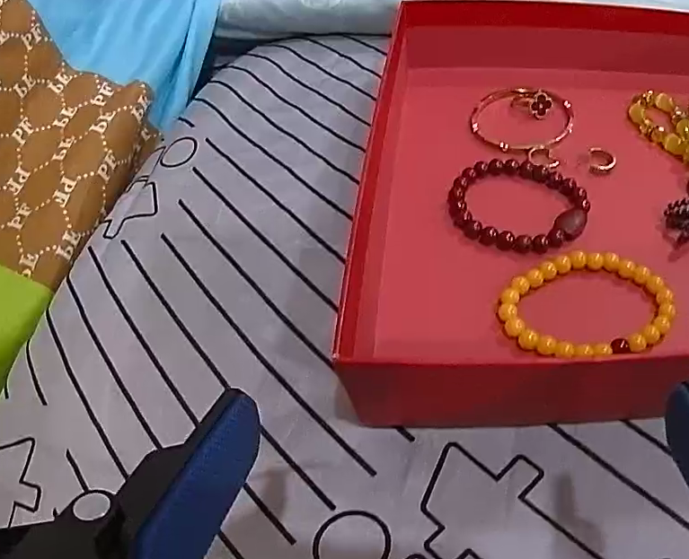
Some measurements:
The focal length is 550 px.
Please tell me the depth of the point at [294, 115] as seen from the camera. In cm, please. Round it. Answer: 32 cm
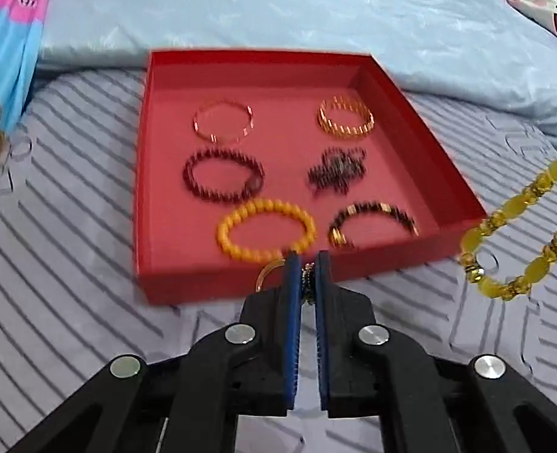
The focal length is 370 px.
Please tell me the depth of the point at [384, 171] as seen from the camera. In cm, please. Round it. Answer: 33 cm
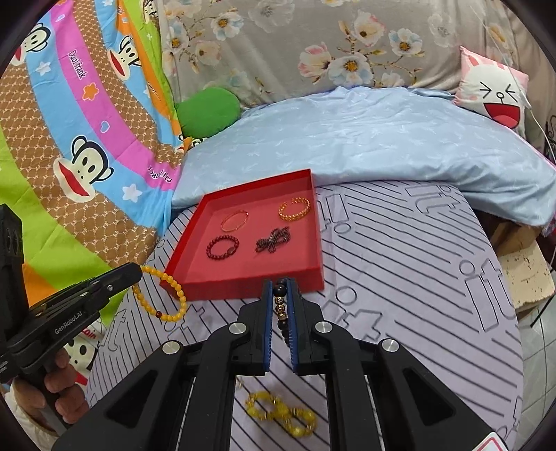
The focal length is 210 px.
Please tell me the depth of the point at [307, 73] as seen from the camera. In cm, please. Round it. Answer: 85 cm
